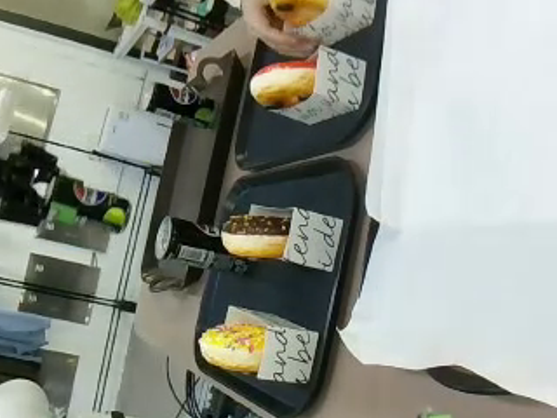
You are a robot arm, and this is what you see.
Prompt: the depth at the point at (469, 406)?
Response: ~0.40 meters

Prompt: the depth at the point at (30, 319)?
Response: ~3.91 meters

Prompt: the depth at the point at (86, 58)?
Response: ~4.09 meters

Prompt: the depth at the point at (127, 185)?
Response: ~4.25 meters

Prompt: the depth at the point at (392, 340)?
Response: ~0.45 meters

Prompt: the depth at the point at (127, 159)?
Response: ~4.17 meters

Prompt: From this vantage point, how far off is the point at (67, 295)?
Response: ~4.10 meters

